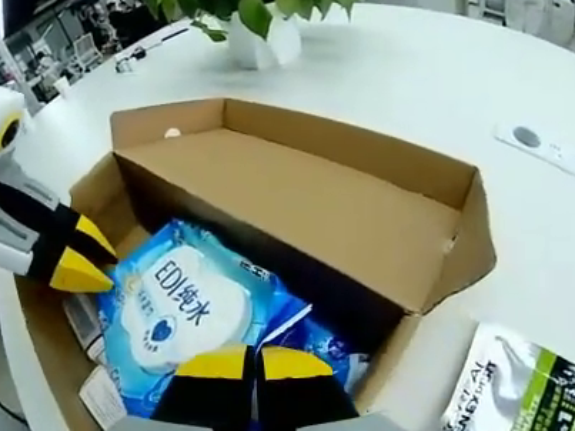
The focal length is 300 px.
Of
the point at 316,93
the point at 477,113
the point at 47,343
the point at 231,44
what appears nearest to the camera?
the point at 47,343

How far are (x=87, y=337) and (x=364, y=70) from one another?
512mm

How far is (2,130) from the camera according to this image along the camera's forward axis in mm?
117

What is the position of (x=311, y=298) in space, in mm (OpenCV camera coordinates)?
(14, 46, 162)

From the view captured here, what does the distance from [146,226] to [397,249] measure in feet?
0.85

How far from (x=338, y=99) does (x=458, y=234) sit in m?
0.29

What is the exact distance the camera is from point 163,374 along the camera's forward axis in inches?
5.13

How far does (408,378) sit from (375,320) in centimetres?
7.9

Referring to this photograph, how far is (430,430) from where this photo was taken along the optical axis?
14.0cm

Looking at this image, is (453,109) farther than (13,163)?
Yes

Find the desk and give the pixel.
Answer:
(568, 62)

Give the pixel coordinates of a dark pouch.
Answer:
[522, 426]

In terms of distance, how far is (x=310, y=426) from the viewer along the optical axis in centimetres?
5.8

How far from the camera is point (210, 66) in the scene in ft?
2.01

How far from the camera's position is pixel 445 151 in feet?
0.95

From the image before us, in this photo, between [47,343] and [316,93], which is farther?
[316,93]

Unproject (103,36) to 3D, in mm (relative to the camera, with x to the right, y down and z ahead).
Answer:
(-3214, -3271, 3957)

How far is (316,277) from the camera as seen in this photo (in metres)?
0.15

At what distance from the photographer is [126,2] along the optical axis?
14.132 feet
